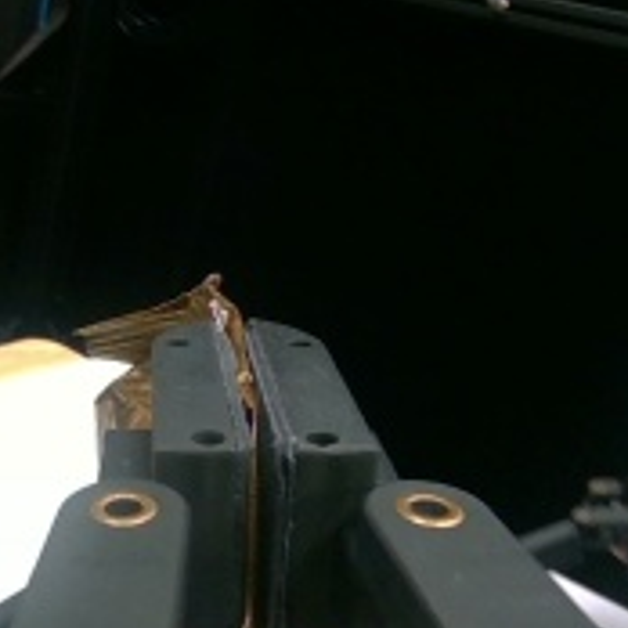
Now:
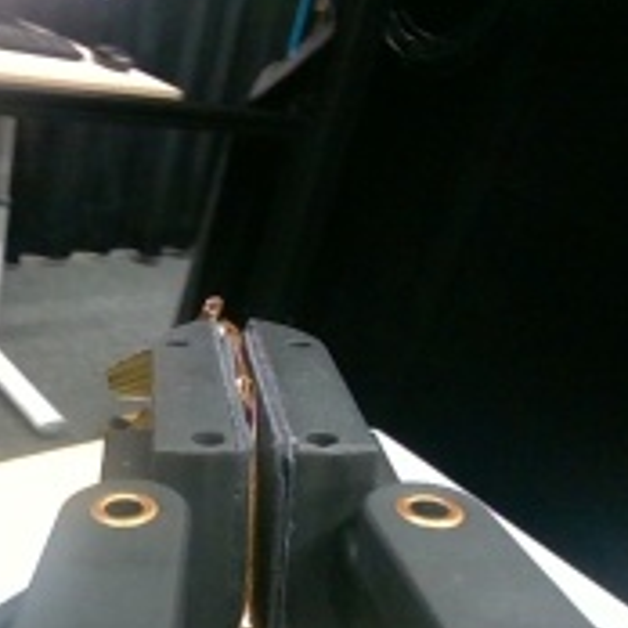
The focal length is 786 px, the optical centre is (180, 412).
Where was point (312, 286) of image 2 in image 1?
[77, 263]
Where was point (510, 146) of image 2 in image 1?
[237, 118]
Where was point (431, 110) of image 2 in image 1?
[166, 88]
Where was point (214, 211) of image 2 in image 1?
out of view
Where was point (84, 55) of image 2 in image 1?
out of view
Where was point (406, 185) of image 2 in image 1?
[151, 159]
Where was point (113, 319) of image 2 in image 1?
out of view
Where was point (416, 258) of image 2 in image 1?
[168, 226]
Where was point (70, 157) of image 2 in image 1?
out of view
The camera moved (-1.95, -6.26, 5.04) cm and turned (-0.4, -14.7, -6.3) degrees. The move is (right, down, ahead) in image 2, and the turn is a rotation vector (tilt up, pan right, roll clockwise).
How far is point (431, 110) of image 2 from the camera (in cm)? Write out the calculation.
Same point in image 1: (166, 88)
Lens distortion: small
Without the rotation = (166, 88) rotated by (0.4, 14.7, 6.3) degrees = (409, 82)
Disparity in y = 82 − 110 = -28 px
Pixels from centre = 82 − 412 = -330 px
Depth = (focal length × move down − pixels from centre × move ahead) ÷ disparity = (786 × (-6.26) − (-330) × 5.04) ÷ (-28) = (-4920.36 − (-1663.2)) ÷ (-28) = -3257.16 ÷ (-28) = 116.3 cm
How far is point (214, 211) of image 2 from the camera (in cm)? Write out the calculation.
Same point in image 1: out of view, so can't triangulate
Estimated depth ≈ 135.2 cm
